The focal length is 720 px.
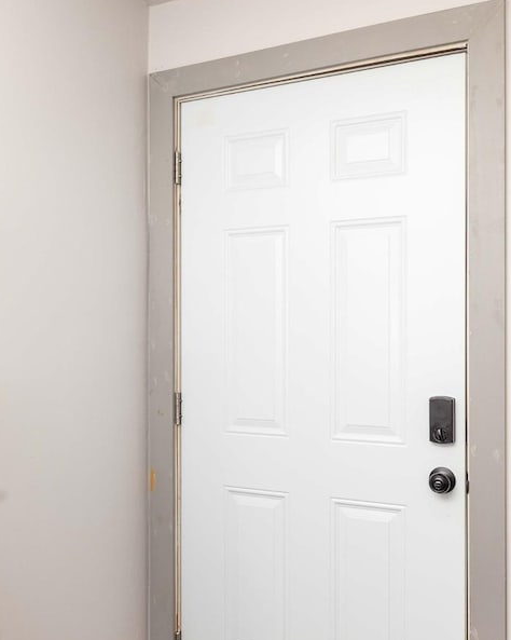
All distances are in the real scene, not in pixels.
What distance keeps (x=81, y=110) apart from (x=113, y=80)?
0.67 ft

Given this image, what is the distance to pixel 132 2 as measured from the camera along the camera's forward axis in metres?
2.35

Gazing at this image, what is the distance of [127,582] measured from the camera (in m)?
2.27

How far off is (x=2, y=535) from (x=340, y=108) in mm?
1514

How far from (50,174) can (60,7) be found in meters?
0.48

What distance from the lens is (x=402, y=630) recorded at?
2.01 meters

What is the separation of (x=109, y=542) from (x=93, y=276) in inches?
32.3

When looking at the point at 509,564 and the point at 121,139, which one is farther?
the point at 121,139

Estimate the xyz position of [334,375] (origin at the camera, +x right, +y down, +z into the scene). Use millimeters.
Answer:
(234, 163, 2126)

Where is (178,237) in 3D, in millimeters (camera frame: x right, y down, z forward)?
(-252, -266, 2355)

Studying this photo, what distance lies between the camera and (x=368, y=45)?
2.08 meters

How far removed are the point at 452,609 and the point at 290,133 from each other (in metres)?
1.45

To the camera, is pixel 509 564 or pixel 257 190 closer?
pixel 509 564

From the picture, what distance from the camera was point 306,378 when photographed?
7.10 ft

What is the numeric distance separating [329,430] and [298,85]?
3.40 ft

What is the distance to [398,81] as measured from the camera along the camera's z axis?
2.07 metres

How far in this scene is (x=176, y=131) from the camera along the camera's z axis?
236 cm

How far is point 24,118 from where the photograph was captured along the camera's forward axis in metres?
1.93

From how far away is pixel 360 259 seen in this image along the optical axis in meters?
2.11

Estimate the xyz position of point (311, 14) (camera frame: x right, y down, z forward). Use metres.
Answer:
(0.16, -0.90, 2.18)
